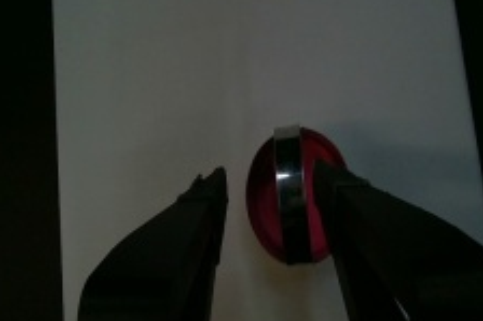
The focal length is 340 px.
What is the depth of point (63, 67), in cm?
24.6
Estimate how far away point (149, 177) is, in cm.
22.7
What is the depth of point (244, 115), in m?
0.220
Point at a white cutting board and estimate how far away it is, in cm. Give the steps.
Pixel: (201, 14)
Endpoints: (58, 112), (465, 95)
Size in the image = √((465 - 58)² + (112 - 95)²) = 407 px
True size ≈ 27.1 cm
Depth = focal length · true size / size in the image = 340 · 27.1 / 407 = 22.6 cm
